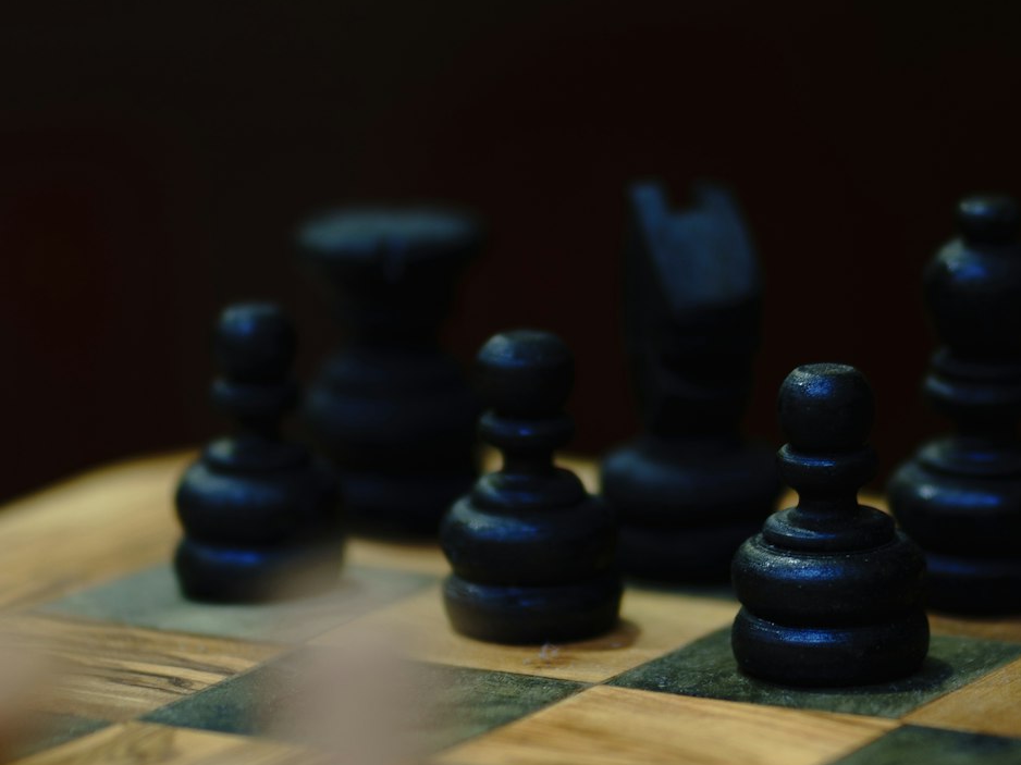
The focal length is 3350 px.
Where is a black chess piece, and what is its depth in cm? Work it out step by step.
Position in the image: (985, 402)
Edge pixels: (982, 613), (985, 197)
Apparent size = sqrt((985 - 982)^2 + (613 - 197)^2) = 416 px
Real size: about 5.0 cm
Depth = focal length * real size / apparent size = 3350 * 5.0 / 416 = 40.3 cm
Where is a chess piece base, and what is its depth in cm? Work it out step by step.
Position in the image: (532, 609)
Edge pixels: (446, 612), (619, 609)
Apparent size = sqrt((619 - 446)^2 + (612 - 609)^2) = 173 px
Real size: about 2.0 cm
Depth = focal length * real size / apparent size = 3350 * 2.0 / 173 = 38.7 cm
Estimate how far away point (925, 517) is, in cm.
40.4
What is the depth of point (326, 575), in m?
0.419
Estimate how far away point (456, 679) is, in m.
0.381
